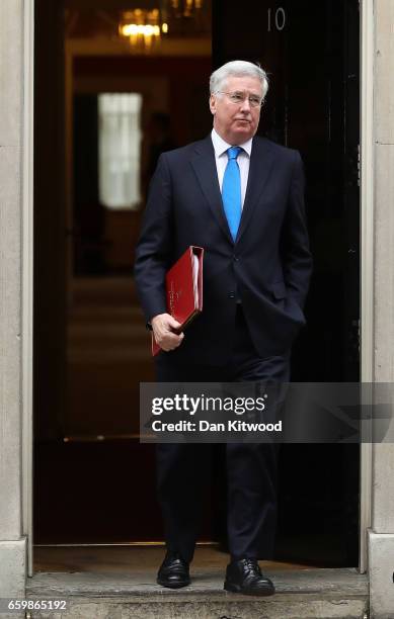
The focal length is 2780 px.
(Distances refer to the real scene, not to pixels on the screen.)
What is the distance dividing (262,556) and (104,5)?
2628cm

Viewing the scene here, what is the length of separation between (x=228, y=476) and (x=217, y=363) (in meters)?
0.44

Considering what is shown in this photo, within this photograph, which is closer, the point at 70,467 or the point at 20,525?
the point at 20,525

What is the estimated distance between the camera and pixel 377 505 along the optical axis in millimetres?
11164

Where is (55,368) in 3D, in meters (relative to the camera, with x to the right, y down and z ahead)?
(-1.00, 0.42, 19.56)

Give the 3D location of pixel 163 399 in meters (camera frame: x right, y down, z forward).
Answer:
(-0.13, 0.35, 10.82)

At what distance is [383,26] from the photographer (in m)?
11.0

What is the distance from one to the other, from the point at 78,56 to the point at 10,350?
36.4m

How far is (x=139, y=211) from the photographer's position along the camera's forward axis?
181ft

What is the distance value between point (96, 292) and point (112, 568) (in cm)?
3507

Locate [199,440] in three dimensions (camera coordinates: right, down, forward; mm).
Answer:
(8, 508, 10750)

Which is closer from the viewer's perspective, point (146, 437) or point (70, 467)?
point (146, 437)

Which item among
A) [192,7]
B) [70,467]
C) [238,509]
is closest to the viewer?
[238,509]

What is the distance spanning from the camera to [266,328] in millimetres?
10469

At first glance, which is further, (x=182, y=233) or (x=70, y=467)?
(x=70, y=467)

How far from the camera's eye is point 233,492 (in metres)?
10.5

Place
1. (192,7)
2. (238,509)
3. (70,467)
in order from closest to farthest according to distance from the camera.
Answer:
(238,509) → (70,467) → (192,7)

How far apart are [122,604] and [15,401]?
902 millimetres

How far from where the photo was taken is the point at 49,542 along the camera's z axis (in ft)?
43.7

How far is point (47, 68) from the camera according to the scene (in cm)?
1995

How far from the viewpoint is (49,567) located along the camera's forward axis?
12039mm

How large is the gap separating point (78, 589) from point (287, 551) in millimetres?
1525

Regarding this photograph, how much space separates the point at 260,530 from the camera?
34.5 ft
